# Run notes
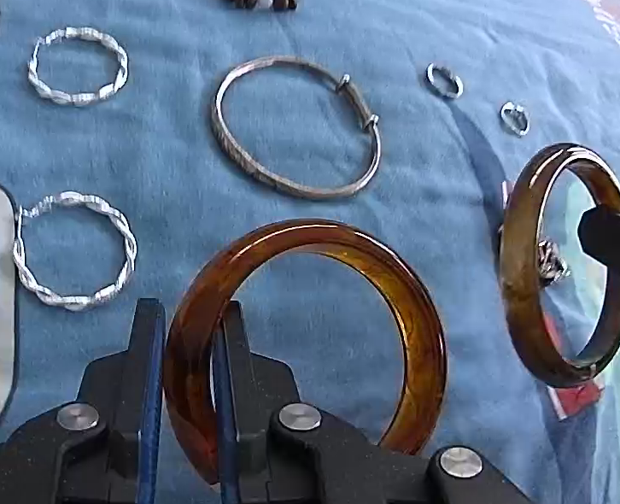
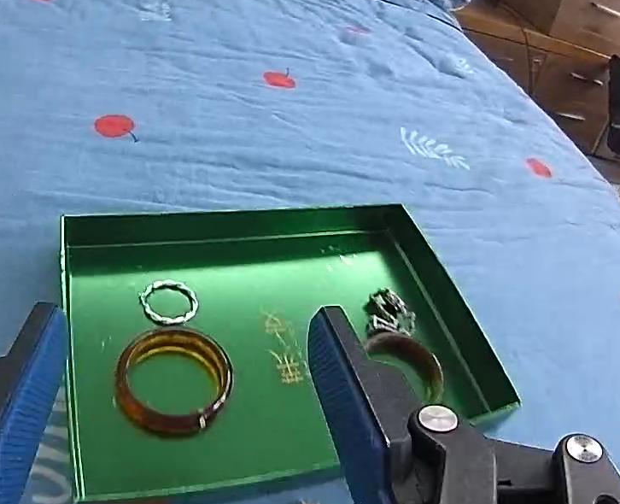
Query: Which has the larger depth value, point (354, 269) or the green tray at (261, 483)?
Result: point (354, 269)
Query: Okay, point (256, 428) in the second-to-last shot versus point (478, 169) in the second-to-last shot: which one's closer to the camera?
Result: point (256, 428) in the second-to-last shot
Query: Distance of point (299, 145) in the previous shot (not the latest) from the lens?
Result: 192 millimetres
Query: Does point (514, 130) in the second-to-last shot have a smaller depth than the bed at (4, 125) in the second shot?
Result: yes
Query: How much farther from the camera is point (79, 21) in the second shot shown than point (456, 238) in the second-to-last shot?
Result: 479 millimetres
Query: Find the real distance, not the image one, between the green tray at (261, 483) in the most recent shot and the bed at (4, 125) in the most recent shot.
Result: 430 millimetres
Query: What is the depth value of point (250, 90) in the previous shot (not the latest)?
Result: 196 millimetres
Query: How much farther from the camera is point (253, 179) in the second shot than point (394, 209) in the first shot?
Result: 316 millimetres
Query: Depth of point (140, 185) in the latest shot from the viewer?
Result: 457 millimetres
